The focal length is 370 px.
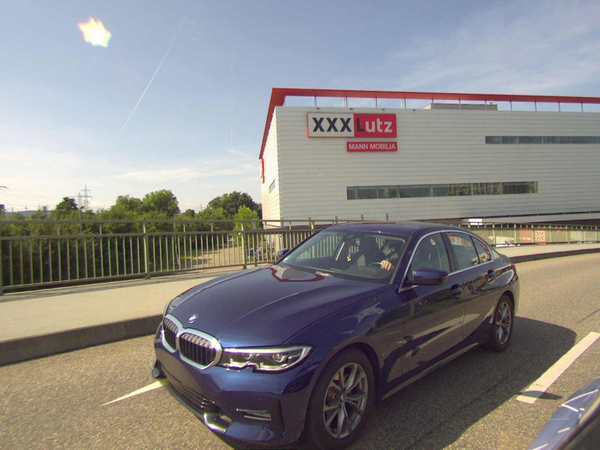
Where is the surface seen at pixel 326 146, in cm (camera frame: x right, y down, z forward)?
(493, -1412, 7007)

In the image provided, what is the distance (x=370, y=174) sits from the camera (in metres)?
72.5

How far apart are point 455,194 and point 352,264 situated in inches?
3096

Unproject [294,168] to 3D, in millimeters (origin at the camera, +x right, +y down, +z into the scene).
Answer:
(-1016, -9923, 68451)

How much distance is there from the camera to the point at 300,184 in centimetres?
6881

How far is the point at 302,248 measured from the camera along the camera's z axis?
175 inches

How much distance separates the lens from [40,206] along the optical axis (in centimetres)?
2548

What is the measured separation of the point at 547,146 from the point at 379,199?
40.5 meters

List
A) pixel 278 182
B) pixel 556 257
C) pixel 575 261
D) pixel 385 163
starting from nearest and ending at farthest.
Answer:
1. pixel 575 261
2. pixel 556 257
3. pixel 278 182
4. pixel 385 163

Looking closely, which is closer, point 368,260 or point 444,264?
point 444,264

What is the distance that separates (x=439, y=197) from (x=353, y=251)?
76.6 m

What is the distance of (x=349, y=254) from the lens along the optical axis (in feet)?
16.1

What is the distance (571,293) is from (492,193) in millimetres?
79864

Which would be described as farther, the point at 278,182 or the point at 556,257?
the point at 278,182

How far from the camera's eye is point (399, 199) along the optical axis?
74094 mm

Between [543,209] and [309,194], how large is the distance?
170ft

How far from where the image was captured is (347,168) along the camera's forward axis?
71257mm

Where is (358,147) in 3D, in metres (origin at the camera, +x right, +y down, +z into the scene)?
(11.15, -14.23, 71.45)

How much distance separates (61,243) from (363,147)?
2211 inches

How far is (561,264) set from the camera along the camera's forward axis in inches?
507

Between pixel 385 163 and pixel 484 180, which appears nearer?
pixel 385 163

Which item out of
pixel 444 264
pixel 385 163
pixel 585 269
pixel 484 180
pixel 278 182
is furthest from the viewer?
pixel 484 180

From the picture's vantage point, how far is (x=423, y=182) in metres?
75.4
